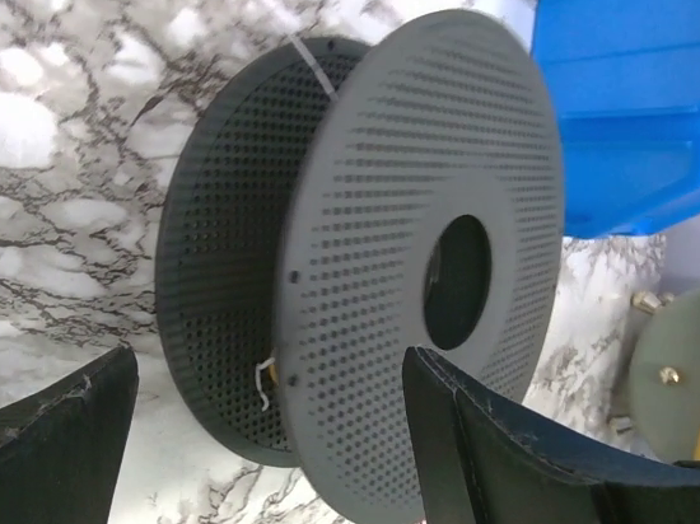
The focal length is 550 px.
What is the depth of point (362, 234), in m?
0.167
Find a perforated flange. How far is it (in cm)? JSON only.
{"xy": [430, 174], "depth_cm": 18.8}
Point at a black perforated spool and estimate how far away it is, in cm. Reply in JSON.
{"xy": [236, 174], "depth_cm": 21.1}
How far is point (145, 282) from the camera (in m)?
0.194
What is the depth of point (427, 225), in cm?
19.3
